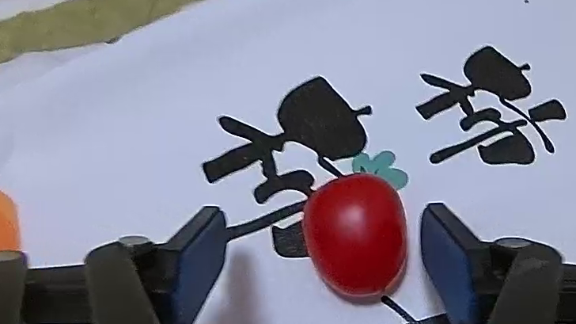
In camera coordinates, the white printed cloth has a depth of 229 mm.
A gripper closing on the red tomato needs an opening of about 29 mm.
